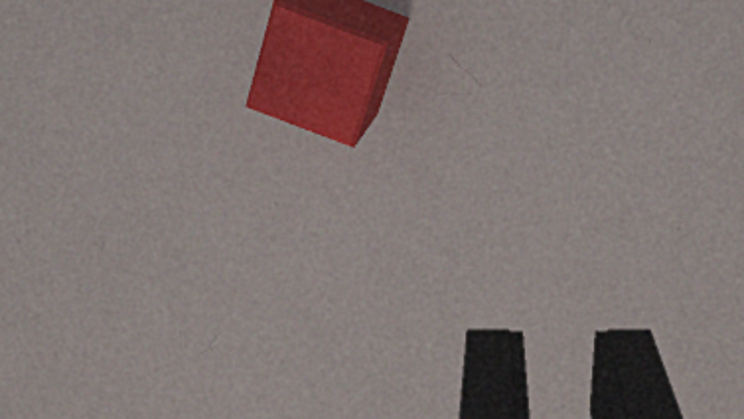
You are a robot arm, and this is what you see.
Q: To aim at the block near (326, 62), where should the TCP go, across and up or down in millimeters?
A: 47 millimetres to the left and 18 millimetres up
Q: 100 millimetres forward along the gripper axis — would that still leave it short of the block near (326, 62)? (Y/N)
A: N
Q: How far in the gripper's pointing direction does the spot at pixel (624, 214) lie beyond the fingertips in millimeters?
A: 100 millimetres
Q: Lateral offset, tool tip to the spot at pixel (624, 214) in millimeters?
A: 28 millimetres to the right
